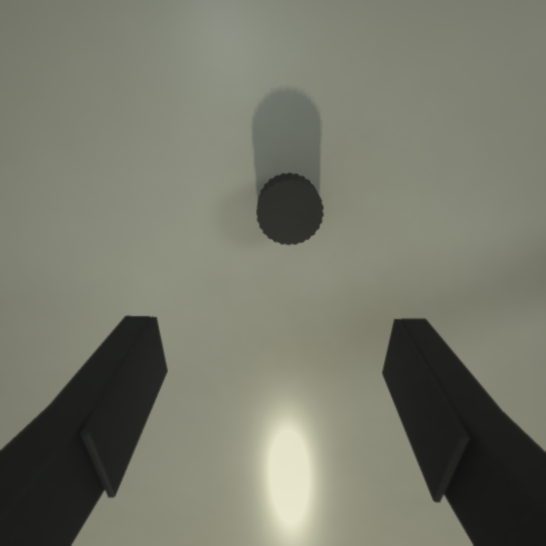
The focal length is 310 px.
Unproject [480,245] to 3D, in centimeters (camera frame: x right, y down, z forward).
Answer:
(12.6, -1.7, 19.0)

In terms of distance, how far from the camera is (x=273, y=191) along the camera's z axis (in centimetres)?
15.6

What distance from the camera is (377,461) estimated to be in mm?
292

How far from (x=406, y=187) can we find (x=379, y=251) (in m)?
0.039

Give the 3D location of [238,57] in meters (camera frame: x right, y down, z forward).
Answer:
(-0.016, -0.101, 0.145)

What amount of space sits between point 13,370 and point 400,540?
0.440 meters

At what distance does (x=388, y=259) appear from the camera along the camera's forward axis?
194mm

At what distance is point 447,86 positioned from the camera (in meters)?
0.151

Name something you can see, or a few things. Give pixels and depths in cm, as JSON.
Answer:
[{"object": "cap", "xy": [289, 209], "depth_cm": 16.0}]

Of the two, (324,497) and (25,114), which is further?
(324,497)

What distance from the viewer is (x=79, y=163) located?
6.58 inches

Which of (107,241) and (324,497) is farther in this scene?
(324,497)

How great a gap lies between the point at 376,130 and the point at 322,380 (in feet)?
0.586

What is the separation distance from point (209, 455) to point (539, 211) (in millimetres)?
314

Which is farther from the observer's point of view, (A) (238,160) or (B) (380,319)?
(B) (380,319)

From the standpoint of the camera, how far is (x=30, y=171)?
0.555 feet

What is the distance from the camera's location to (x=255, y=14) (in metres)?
0.138

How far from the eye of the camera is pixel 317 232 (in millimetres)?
186
